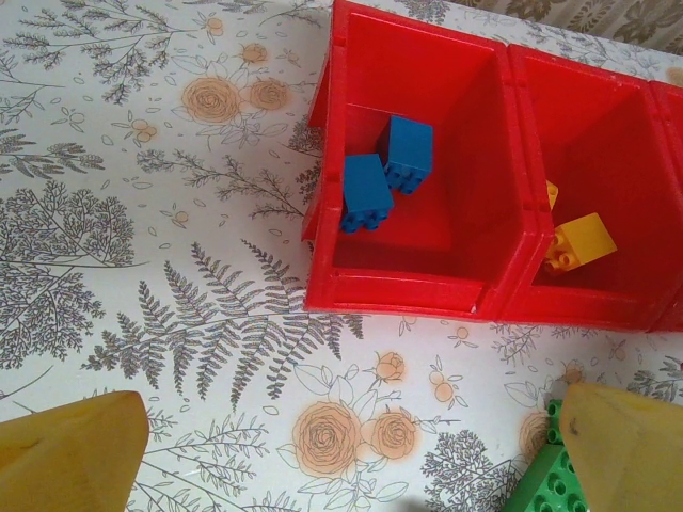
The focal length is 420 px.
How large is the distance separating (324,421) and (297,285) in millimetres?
84

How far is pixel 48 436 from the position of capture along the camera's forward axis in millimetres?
71

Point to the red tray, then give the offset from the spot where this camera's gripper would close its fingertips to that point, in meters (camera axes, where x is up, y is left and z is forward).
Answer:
(411, 293), offset (0.013, -0.037, 0.148)

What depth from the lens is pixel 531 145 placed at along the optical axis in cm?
24.9

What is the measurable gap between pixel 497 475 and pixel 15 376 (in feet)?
0.915

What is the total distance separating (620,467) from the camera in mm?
75

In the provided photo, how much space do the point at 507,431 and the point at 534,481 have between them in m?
0.031

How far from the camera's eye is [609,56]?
1.439 feet

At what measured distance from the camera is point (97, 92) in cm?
27.5

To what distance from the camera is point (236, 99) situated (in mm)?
300

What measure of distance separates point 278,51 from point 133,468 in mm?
314

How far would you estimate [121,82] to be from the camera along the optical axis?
282 millimetres

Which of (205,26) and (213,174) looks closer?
(213,174)

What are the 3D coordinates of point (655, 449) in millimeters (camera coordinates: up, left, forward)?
(-31, -50, 66)

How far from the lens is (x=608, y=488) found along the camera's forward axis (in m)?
0.078

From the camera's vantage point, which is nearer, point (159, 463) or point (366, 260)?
point (159, 463)

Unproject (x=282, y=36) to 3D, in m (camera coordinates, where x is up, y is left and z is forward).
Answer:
(0.177, 0.050, 0.331)

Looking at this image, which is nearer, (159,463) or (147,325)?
(159,463)
